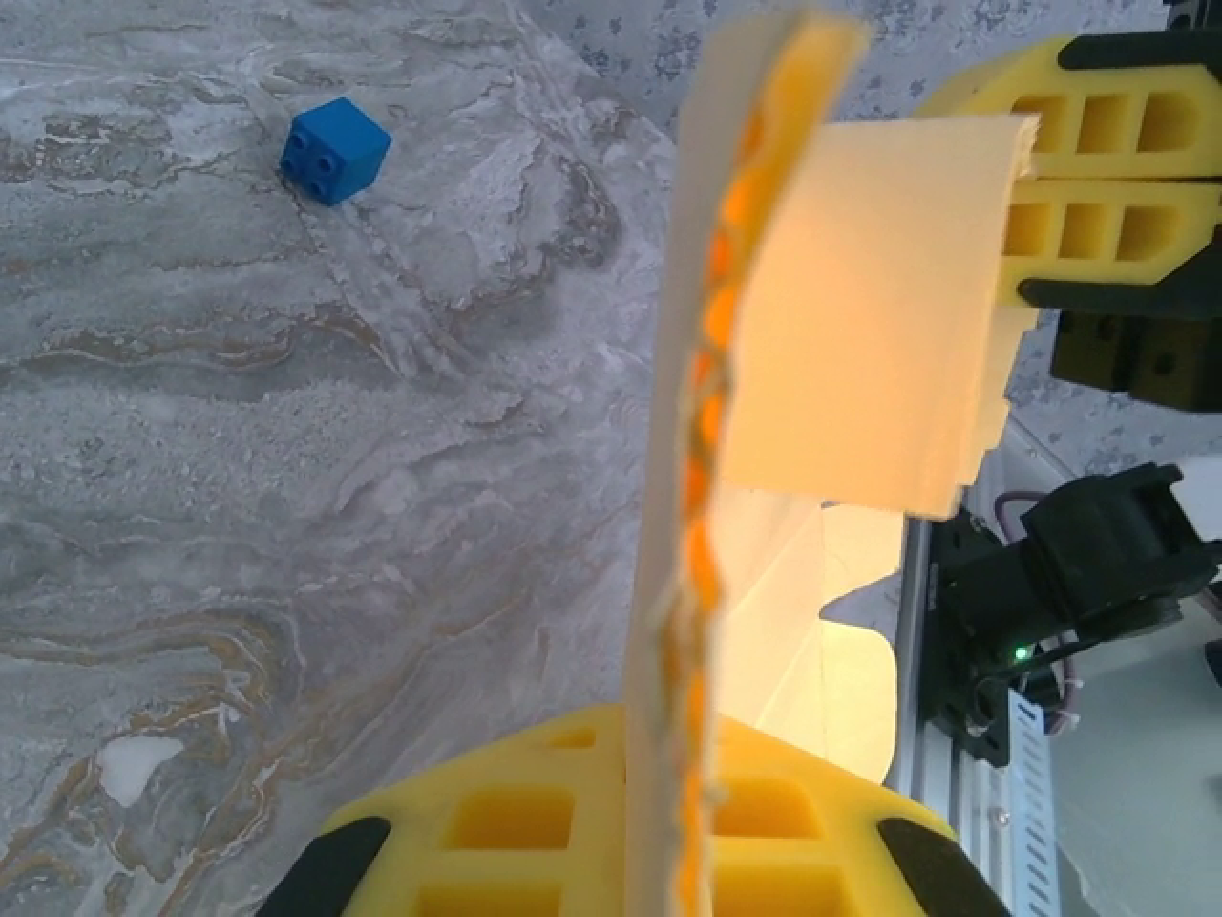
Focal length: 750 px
Determine the physical width of the small blue cube seen at (x=337, y=144).
I'd put it at 0.046 m.

